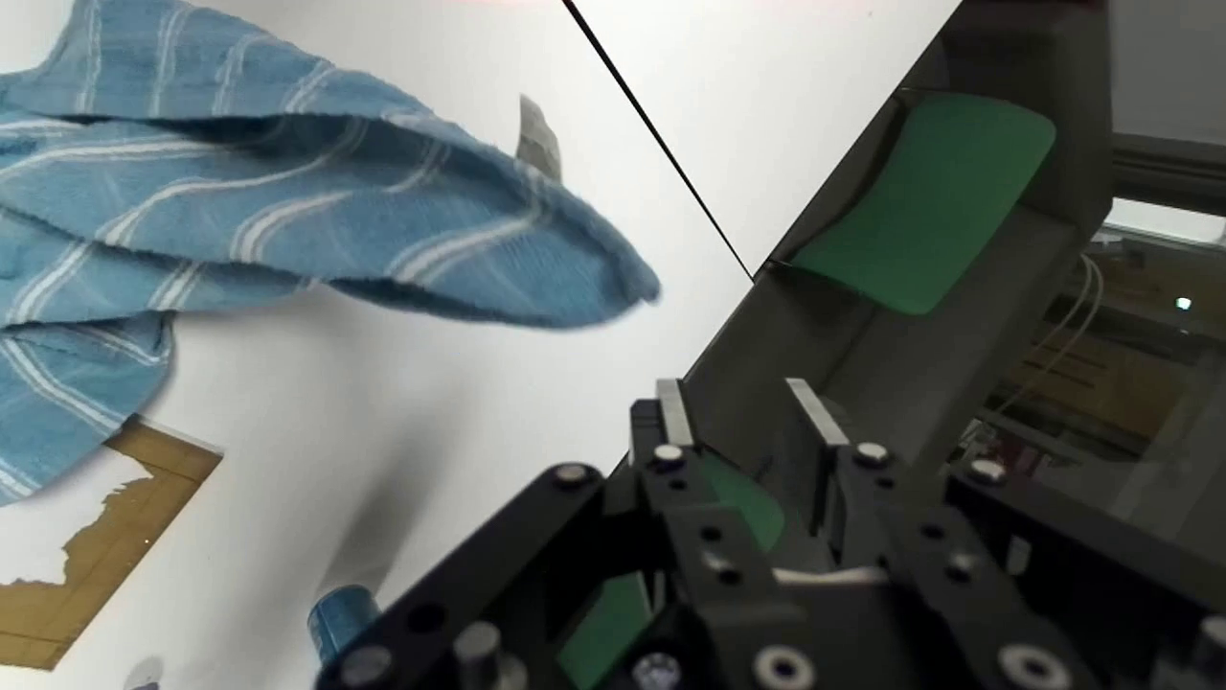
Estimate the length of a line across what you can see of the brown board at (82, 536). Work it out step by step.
Real size ~ 9.2 cm
Edges: (37, 499), (130, 574)
Size in pixels = sqrt((130 - 37)**2 + (574 - 499)**2) = 119 px
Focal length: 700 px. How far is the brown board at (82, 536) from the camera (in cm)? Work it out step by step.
Distance from the camera = focal length * real size / size in pixels = 700 * 9.2 / 119 = 54.1 cm
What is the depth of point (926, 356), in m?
2.00
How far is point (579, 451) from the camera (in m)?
0.81
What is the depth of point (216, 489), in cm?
56.9
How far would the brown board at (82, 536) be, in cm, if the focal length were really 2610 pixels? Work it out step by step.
Distance from the camera = focal length * real size / size in pixels = 2610 * 9.2 / 119 = 201.8 cm
